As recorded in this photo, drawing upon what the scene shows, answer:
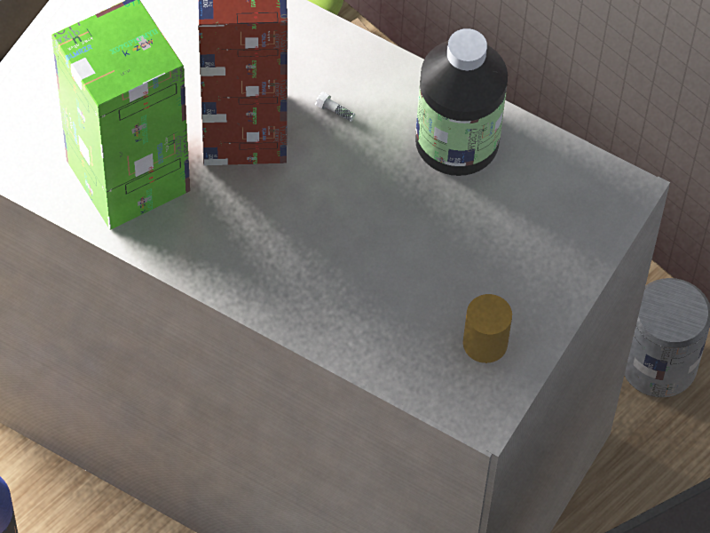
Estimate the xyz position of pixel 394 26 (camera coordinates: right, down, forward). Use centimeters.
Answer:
(4.7, -28.5, 336.5)

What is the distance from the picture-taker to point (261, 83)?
2187 millimetres

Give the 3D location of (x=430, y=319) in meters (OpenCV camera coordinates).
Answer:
(0.060, 0.041, 2.225)

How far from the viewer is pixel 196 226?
226.0 centimetres

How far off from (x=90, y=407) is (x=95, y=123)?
18.33 inches

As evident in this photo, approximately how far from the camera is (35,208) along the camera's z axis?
7.430ft

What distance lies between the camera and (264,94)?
220.0cm

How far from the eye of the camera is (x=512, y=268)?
7.379ft

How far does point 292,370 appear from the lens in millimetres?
2237

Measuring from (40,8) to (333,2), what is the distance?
0.970 ft

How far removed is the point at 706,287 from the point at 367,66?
963 millimetres

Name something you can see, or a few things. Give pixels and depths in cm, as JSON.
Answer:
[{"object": "can", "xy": [668, 338], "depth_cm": 262.2}, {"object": "bolt", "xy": [334, 107], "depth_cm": 230.7}]

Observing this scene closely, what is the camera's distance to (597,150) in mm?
2305

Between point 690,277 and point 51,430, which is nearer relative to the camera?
point 51,430

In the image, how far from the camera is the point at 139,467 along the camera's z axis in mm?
2581

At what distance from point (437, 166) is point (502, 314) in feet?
0.552

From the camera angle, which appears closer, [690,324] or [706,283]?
[690,324]

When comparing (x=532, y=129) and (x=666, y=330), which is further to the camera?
(x=666, y=330)
